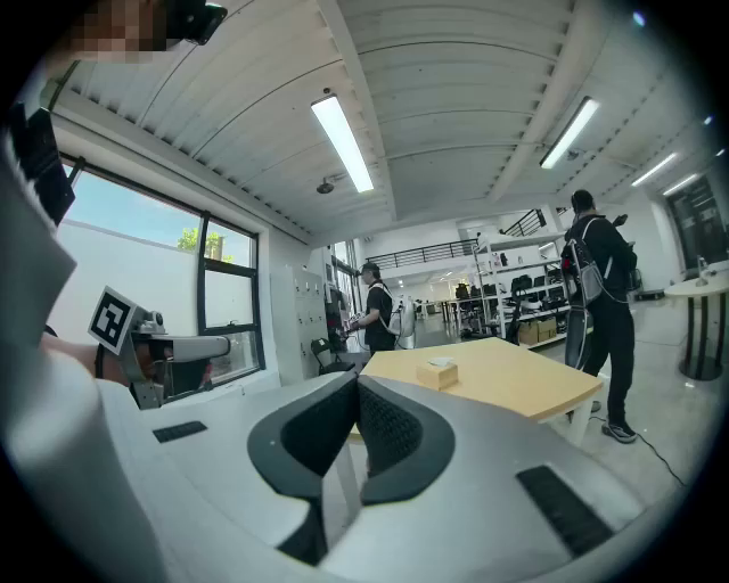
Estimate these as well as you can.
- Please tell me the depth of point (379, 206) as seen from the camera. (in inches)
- It's about 110.2 inches away.
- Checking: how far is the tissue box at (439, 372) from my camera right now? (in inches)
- About 24.0 inches.
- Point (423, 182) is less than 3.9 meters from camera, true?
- yes
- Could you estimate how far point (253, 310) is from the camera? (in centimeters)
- That's 227.5 centimeters.
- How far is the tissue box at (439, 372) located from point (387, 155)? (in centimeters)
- My estimate is 212.2 centimeters.
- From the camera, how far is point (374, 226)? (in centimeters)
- 308.9 centimeters from the camera.
